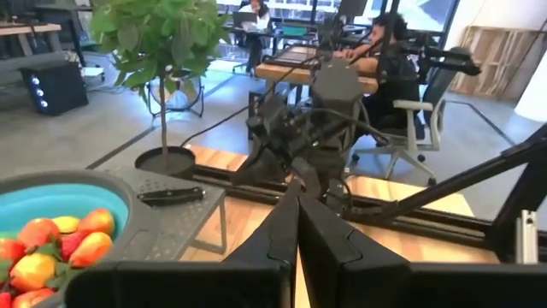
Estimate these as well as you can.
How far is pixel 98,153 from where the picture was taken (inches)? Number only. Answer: 90.6
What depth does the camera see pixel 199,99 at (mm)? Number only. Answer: 3137
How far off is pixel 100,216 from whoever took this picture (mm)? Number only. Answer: 287
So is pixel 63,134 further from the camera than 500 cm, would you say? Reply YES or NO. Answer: NO
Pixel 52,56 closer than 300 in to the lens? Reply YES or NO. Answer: YES
